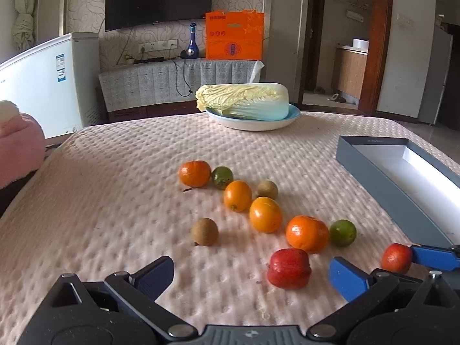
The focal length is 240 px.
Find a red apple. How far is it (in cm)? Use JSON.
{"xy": [288, 268], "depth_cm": 17.2}
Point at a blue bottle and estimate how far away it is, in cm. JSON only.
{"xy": [193, 51], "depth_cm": 159.5}
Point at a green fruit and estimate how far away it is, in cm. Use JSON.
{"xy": [343, 232], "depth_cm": 21.6}
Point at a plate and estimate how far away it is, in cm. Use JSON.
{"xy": [232, 123], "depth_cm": 42.7}
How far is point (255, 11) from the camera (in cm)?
125.2
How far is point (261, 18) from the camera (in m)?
1.293
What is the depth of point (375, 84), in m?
2.206
